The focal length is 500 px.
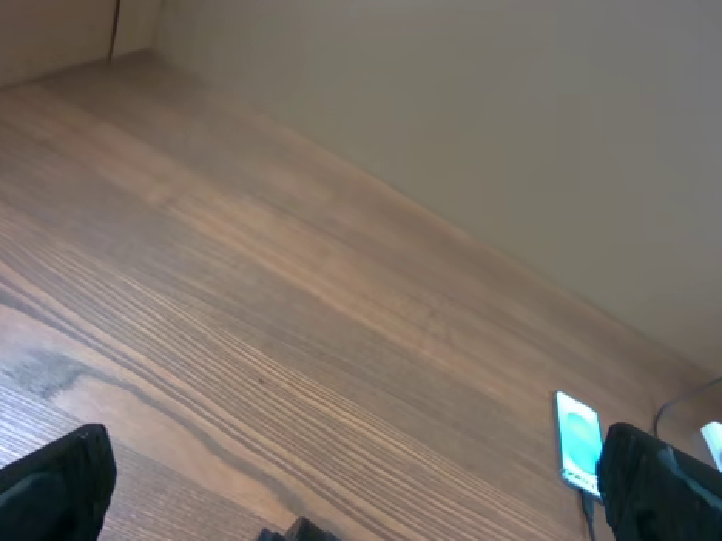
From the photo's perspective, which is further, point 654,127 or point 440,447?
point 654,127

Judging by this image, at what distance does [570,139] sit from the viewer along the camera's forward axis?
0.809 meters

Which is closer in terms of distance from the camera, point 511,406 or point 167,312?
point 167,312

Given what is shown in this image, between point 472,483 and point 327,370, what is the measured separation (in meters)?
0.191

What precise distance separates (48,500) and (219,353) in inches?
17.03

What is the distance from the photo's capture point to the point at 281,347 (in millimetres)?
534

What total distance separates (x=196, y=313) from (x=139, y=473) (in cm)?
17.5

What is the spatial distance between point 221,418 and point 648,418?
65.1cm

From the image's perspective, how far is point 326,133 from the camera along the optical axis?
35.81 inches

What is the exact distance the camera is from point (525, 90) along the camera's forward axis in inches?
30.99

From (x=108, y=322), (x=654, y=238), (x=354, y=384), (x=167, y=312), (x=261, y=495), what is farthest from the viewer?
(x=654, y=238)

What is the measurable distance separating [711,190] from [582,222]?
7.73 inches

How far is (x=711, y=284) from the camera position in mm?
872

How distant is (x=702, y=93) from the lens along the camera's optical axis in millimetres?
728

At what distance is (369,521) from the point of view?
0.437 metres

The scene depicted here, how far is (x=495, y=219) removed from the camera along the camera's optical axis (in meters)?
0.913

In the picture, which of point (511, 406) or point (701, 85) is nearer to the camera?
point (511, 406)

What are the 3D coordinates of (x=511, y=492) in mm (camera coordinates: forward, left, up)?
(530, -161, -238)

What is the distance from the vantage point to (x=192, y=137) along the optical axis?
0.748m

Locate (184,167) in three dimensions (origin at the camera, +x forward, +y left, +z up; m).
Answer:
(0.686, 0.243, 0.142)

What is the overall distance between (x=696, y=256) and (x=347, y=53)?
2.256 ft

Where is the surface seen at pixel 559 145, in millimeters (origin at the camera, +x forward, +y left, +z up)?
(817, -324, 204)

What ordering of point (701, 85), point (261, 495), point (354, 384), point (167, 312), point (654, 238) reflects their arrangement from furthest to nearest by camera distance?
point (654, 238) > point (701, 85) > point (354, 384) > point (167, 312) > point (261, 495)
